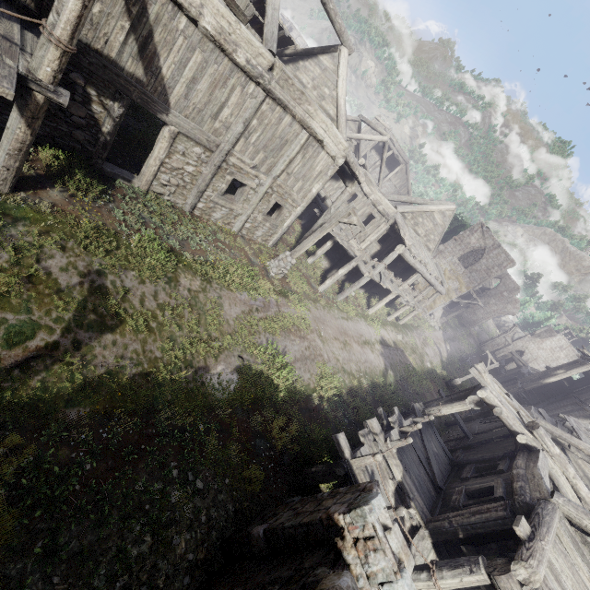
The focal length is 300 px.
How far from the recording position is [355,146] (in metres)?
30.2

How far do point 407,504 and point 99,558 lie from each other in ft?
23.9

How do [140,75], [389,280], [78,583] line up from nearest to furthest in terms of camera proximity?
[78,583] → [140,75] → [389,280]

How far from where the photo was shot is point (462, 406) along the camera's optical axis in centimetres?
1209

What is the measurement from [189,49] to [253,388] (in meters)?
9.46

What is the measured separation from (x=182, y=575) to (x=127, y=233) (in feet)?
26.2

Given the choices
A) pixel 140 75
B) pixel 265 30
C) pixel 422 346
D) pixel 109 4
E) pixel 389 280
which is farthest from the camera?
pixel 422 346

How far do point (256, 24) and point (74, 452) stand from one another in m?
18.7

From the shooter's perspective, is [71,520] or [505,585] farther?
[505,585]

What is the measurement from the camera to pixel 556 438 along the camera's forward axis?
14023mm

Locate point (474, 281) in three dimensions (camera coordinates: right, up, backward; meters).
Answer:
(20.19, 1.51, -33.22)

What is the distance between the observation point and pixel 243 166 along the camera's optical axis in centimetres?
1112

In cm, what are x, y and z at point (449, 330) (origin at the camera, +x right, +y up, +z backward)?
(2283, -525, -4362)

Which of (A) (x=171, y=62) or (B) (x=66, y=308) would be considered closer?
(B) (x=66, y=308)

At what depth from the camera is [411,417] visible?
1171 cm

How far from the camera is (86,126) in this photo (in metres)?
8.09

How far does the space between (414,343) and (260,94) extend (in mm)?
24069

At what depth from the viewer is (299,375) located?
10.1 m

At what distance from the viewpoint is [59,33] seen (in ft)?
16.6

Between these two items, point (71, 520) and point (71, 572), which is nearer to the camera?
point (71, 572)

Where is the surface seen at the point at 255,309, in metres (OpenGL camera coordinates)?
(-1.47, -0.54, -11.05)

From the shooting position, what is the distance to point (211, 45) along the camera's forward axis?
7.95 meters

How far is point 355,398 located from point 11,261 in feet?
40.4
